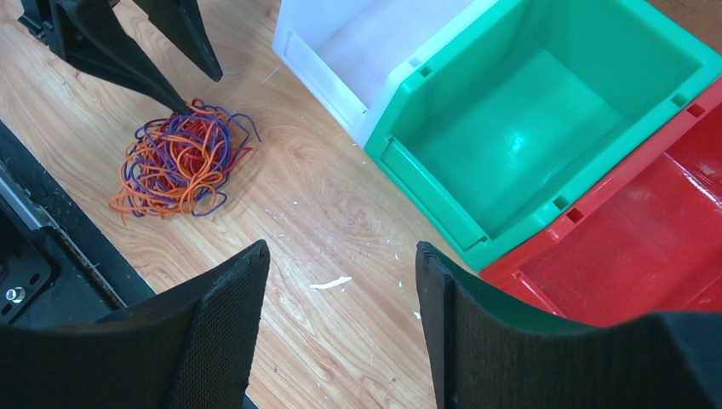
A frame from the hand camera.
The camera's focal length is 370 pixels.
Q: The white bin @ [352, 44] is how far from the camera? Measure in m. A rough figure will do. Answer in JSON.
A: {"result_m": 0.33}
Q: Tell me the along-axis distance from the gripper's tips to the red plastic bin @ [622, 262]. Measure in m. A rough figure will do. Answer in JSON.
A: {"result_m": 0.06}
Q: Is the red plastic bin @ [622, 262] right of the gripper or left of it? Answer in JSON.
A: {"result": "right"}
